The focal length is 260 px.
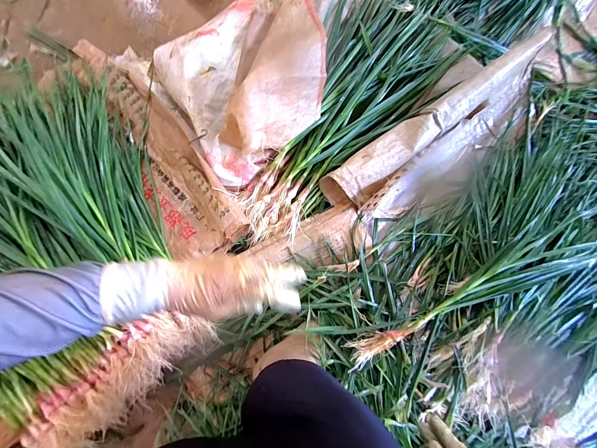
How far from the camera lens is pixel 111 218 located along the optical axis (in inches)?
18.83

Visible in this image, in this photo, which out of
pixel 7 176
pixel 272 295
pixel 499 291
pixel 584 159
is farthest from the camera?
pixel 584 159

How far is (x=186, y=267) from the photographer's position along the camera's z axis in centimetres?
30.4

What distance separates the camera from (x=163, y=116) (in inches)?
22.86

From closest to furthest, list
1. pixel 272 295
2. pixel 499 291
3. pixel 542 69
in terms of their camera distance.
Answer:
pixel 272 295 < pixel 499 291 < pixel 542 69

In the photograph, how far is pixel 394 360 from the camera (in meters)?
0.511

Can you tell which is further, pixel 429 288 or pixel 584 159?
pixel 584 159

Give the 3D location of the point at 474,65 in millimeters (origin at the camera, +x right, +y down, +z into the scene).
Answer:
(395, -356, 596)

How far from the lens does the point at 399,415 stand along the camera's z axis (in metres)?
0.482

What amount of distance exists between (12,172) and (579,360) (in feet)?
3.809

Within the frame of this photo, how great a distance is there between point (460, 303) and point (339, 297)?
23.1 centimetres

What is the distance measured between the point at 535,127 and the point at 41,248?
104.1 cm

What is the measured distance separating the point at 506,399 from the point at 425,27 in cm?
81.8

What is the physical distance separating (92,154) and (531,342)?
0.960 metres

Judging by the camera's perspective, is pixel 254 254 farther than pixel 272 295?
Yes

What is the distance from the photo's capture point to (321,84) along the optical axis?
51.0 centimetres

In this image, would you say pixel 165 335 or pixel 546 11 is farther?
pixel 546 11

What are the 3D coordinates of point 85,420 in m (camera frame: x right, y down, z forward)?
(-0.377, 0.349, 0.469)

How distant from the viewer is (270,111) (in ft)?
1.537

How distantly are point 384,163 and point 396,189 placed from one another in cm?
9.5

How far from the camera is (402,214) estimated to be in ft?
1.930

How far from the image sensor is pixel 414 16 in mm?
583

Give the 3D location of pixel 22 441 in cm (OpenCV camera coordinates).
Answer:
(-51.3, 40.4, 49.3)
